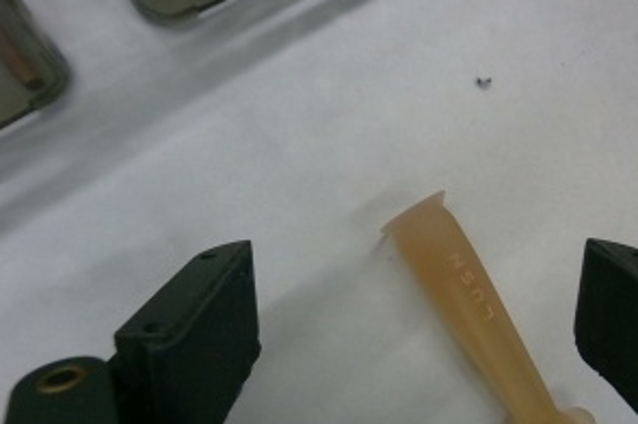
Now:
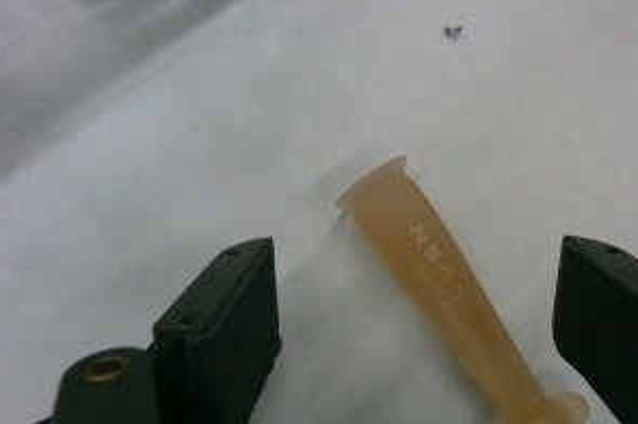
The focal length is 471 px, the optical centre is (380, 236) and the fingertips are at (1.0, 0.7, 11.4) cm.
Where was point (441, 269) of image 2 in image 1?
[474, 291]
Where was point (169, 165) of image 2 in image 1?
[230, 185]
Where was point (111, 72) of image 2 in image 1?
[182, 98]
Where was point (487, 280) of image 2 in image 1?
[510, 303]
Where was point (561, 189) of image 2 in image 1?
[573, 227]
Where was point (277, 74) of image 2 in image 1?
[329, 110]
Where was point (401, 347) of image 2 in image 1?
[428, 359]
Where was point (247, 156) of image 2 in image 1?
[300, 181]
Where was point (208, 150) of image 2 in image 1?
[266, 173]
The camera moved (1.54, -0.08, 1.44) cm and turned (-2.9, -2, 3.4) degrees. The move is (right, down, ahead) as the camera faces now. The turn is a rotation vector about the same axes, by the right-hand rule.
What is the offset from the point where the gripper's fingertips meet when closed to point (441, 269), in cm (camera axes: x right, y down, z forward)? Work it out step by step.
Match in image 1: (474, 291)
Lens distortion: small
Corrected for the turn = (474, 291) rotated by (2.9, 2, -3.4) degrees = (493, 261)
Disparity in x = 493 − 441 = 52 px
Pixels from centre = 493 − 380 = 113 px
Depth = (focal length × move right − pixels from centre × move ahead) ÷ disparity = (471 × 1.54 − 113 × 1.44) ÷ 52 = (725.34 − 162.72) ÷ 52 = 562.62 ÷ 52 = 10.8 cm
Right of the camera = (x − centre x) × depth ÷ focal length = (441 − 380) × 10.8 ÷ 471 = 1.4 cm
Down from the camera = (y − centre y) × depth ÷ focal length = (269 − 236) × 10.8 ÷ 471 = 0.8 cm
Offset = (right, down, depth) − fingertips = (1.4, 0.8, 10.8) − (1.0, 0.7, 11.4) = (0.4, 0.1, -0.6) cm
Would closing now pinch that exact spot? yes
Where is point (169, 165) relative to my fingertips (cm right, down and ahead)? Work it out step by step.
Match in image 1: (230, 185)
Lens distortion: small
Corrected for the turn = (230, 185) rotated by (2.9, 2, -3.4) degrees = (244, 170)
Disparity in x = 244 − 169 = 75 px
Pixels from centre = 244 − 380 = -136 px
Depth = (focal length × move right − pixels from centre × move ahead) ÷ disparity = (471 × 1.54 − (-136) × 1.44) ÷ 75 = (725.34 − (-195.84)) ÷ 75 = 921.18 ÷ 75 = 12.3 cm
Right of the camera = (x − centre x) × depth ÷ focal length = (169 − 380) × 12.3 ÷ 471 = -5.5 cm
Down from the camera = (y − centre y) × depth ÷ focal length = (165 − 236) × 12.3 ÷ 471 = -1.9 cm
Offset = (right, down, depth) − fingertips = (-5.5, -1.9, 12.3) − (1.0, 0.7, 11.4) = (-6.5, -2.6, 0.9) cm
Would closing now pinch that exact spot? no
